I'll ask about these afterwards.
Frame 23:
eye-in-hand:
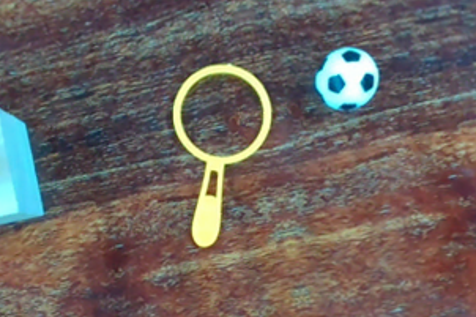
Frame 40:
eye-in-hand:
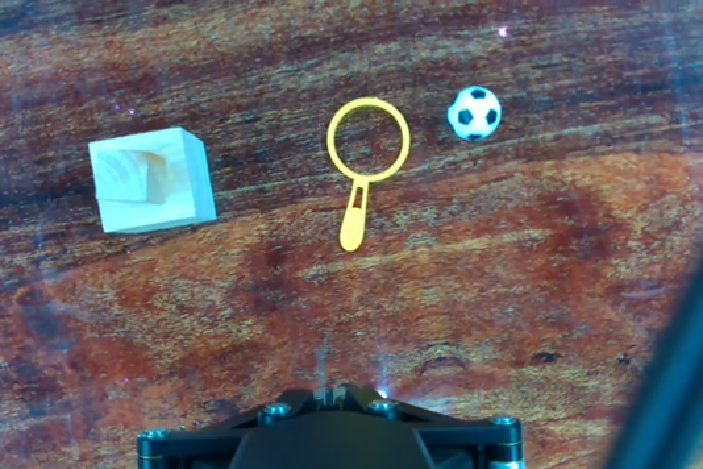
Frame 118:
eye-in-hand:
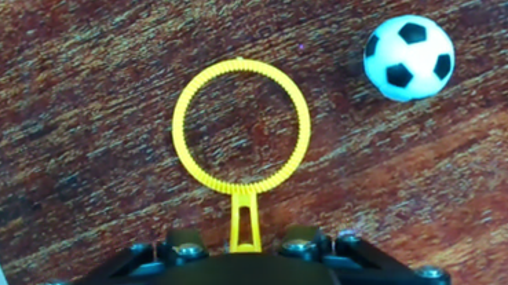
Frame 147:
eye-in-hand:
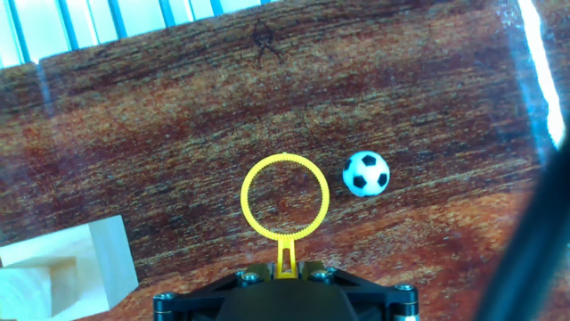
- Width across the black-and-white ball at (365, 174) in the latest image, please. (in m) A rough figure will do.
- I'd put it at 0.03 metres.
